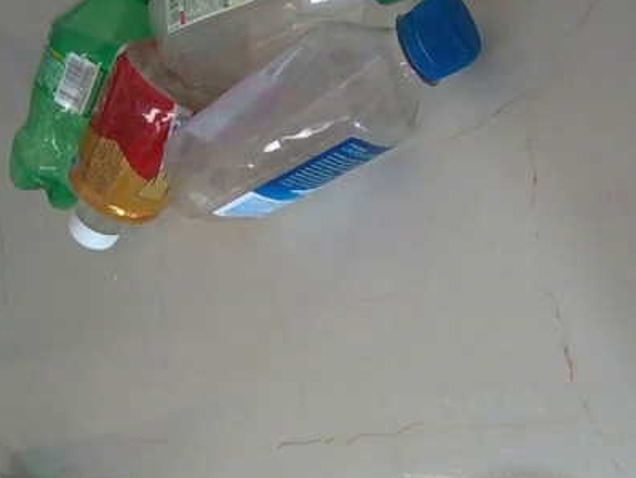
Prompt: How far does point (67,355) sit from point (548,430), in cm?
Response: It comes to 36.8 centimetres.

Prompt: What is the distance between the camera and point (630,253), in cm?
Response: Approximately 23.1 centimetres.

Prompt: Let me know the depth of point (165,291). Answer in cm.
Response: It's roughly 40.9 centimetres from the lens.

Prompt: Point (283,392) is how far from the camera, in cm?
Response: Close to 34.3 centimetres.

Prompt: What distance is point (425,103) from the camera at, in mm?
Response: About 291 millimetres from the camera.

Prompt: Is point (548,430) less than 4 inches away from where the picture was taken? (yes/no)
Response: no

